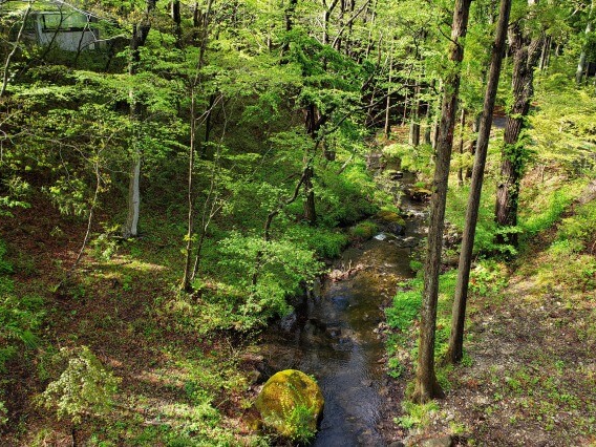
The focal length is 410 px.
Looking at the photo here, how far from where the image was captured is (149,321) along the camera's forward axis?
11594 mm

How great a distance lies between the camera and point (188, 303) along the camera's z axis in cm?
1241

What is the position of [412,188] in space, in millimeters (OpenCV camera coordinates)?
(7822, -2390, 27349)

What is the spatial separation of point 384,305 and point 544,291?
5.16 metres

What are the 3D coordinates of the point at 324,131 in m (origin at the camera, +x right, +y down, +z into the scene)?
(0.98, -3.35, 14.77)

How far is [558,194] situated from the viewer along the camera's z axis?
16124 mm

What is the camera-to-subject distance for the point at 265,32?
18064 mm

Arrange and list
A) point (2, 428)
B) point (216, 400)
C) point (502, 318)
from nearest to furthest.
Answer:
point (2, 428) < point (216, 400) < point (502, 318)

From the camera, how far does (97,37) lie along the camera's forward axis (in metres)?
21.6

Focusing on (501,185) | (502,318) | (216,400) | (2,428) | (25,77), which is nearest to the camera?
(2,428)

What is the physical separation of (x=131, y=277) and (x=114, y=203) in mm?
4749

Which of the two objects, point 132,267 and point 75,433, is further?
point 132,267

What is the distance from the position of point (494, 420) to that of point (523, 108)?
30.7ft

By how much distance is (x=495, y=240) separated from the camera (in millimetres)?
14525

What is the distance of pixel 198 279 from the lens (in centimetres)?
1340

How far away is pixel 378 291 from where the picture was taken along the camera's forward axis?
15775 millimetres

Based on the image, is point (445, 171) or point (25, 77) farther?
point (25, 77)

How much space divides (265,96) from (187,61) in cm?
265

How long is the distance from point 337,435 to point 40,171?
45.2 ft

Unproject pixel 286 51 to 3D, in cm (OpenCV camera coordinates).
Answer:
(-43, -678, 1604)

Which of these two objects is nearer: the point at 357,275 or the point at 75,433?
the point at 75,433

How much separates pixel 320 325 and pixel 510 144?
28.6 feet

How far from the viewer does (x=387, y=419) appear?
9.67 metres
